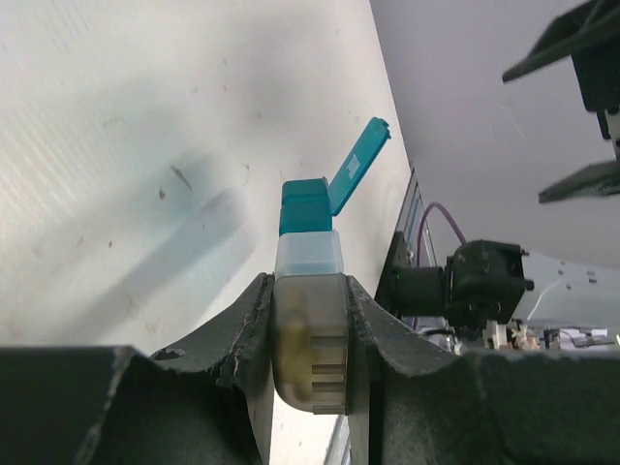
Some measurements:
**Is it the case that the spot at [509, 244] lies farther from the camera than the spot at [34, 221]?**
yes

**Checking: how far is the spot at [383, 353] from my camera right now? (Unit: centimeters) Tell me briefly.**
Roughly 7.3 centimeters.

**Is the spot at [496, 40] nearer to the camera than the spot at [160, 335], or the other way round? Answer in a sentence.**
That would be the spot at [160, 335].

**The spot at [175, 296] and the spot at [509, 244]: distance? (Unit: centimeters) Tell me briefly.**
Approximately 37.8 centimeters.

